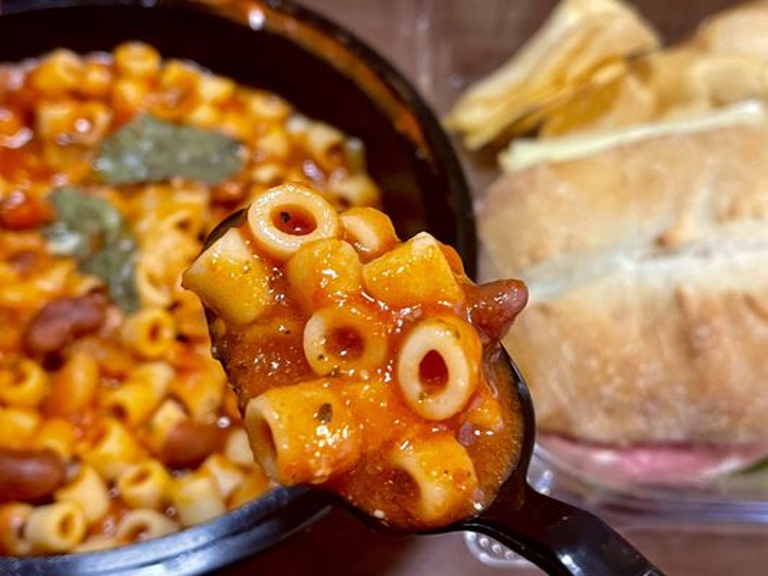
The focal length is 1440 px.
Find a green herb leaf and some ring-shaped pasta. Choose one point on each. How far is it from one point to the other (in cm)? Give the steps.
Green herb leaf: pixel (166, 153), depth ≈ 31.2 cm
Ring-shaped pasta: pixel (438, 366), depth ≈ 18.2 cm
Difference in the image plane ≈ 6.7 cm
Depth difference = 31.2 − 18.2 = 13.0 cm
Distance = √(difference in the image plane² + depth difference²) = √(6.7² + 13.0²) = 14.6 cm
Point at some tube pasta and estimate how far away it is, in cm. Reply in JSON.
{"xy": [303, 432], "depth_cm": 17.7}
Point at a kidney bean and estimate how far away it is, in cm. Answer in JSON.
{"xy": [64, 323], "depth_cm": 26.9}
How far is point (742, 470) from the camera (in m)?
0.280
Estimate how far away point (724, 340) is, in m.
0.270
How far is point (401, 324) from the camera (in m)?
0.185
